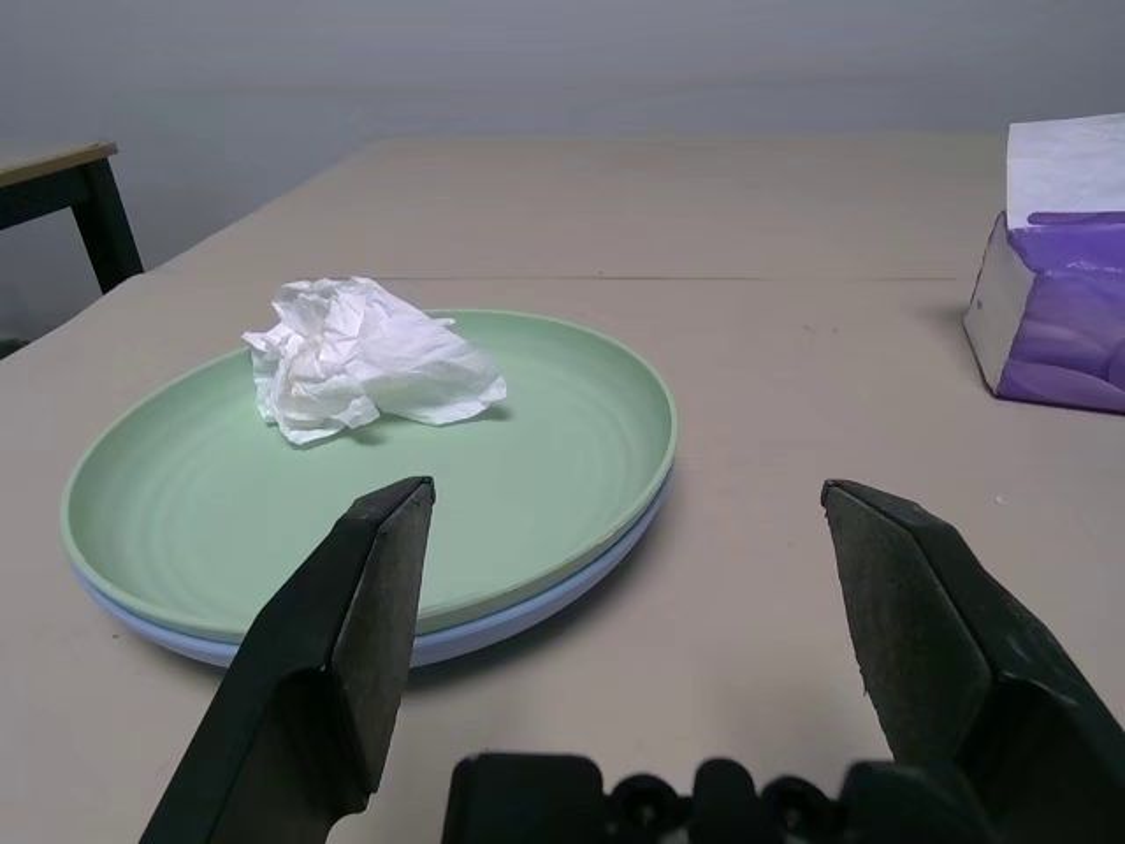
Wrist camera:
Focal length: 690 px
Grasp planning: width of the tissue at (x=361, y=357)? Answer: My estimate is 5.3 cm.
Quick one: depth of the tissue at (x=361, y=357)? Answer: Depth: 24.8 cm.
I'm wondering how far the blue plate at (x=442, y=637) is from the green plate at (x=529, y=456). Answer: About 9.1 cm.
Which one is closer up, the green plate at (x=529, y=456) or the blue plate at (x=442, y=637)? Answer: The blue plate sits closer.
